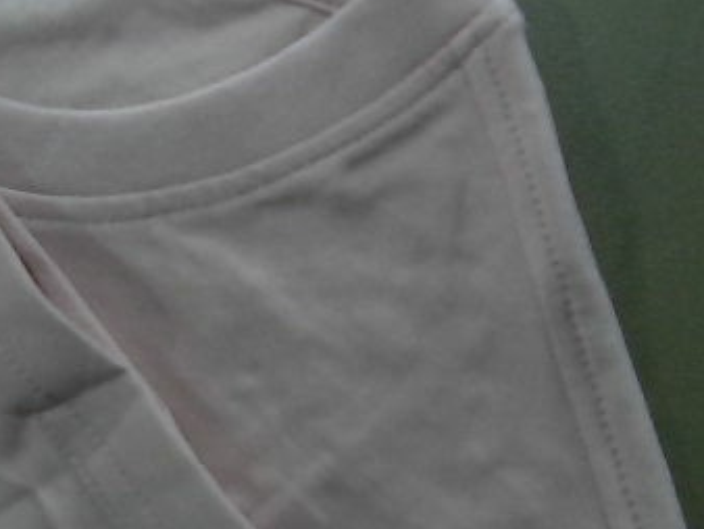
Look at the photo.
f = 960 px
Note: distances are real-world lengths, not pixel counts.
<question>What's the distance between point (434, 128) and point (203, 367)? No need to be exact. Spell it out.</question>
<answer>Two inches</answer>
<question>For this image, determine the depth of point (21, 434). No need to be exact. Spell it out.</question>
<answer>Seven inches</answer>
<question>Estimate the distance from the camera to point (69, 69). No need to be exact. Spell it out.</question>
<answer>Seven inches</answer>
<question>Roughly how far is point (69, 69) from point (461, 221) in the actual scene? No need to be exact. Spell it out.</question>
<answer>Three inches</answer>
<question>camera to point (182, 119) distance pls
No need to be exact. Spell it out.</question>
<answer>Seven inches</answer>
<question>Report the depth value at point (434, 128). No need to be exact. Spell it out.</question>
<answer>Seven inches</answer>
